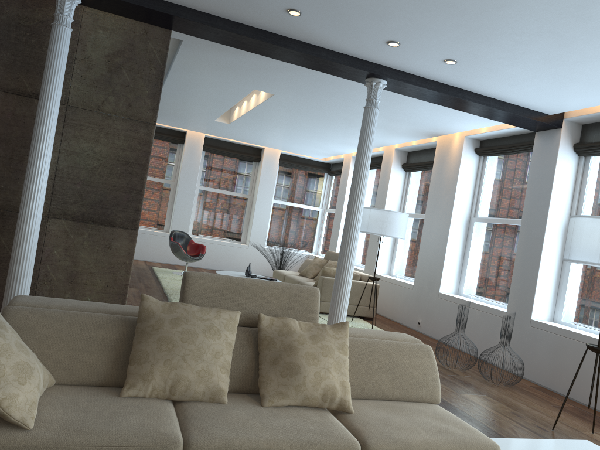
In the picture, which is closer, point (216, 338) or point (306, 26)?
point (216, 338)

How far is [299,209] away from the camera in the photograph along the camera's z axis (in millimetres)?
12924

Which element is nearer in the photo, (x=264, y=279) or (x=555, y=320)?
(x=555, y=320)

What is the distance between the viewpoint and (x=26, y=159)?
4528mm

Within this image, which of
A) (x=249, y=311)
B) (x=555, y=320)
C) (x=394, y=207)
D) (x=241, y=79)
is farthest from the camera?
(x=394, y=207)

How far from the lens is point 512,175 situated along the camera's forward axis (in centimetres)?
710

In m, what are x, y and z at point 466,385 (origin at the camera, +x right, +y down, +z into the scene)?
(1.64, 1.59, 5.14)

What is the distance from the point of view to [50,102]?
4300 millimetres

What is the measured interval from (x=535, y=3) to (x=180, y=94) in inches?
225

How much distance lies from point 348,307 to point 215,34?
480 cm

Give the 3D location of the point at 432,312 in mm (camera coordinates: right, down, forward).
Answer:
(1965, 1297, 7695)

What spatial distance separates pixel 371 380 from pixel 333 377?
364 mm

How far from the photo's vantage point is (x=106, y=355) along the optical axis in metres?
2.44

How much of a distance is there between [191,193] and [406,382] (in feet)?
30.8

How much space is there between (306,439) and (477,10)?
3.09 metres

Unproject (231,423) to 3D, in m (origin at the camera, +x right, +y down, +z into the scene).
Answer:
(-0.30, 0.85, 2.23)

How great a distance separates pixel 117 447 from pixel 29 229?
292 centimetres

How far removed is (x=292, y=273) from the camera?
32.4 feet

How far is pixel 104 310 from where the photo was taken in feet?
8.66

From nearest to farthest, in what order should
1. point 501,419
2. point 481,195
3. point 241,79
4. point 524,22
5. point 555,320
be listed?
point 524,22, point 501,419, point 555,320, point 241,79, point 481,195

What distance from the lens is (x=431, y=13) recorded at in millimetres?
3854

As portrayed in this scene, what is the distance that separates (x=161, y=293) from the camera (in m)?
7.55

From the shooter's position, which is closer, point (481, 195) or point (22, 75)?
point (22, 75)
